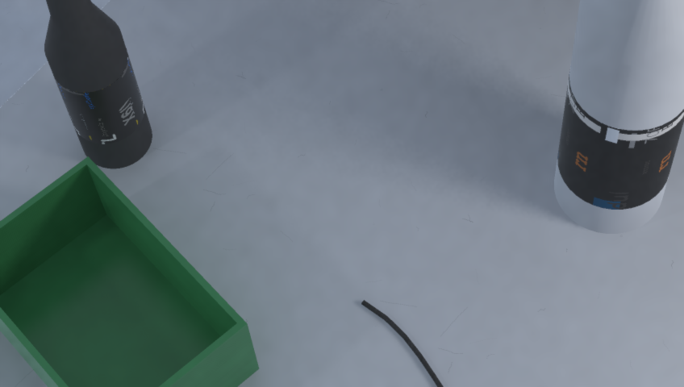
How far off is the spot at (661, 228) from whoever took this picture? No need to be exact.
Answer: ~1.16 m
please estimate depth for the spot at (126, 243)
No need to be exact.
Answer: ~1.18 m
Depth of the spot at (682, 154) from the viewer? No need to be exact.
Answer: ~1.20 m
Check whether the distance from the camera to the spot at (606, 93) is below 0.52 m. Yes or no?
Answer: No
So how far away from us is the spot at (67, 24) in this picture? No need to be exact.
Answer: ~1.07 m
